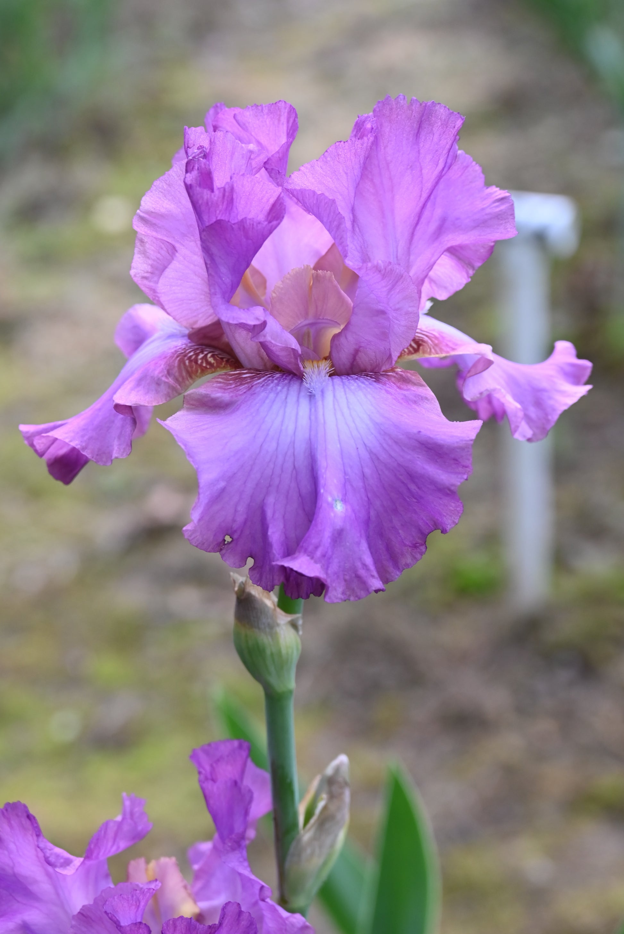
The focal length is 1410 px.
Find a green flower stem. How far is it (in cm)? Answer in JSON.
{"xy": [284, 763], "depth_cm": 38.5}
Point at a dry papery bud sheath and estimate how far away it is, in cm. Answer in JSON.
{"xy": [317, 833], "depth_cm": 39.5}
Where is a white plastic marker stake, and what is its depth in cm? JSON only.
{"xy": [530, 345], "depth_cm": 89.0}
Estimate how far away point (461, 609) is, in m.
1.024
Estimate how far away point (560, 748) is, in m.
0.874
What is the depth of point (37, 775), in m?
0.864
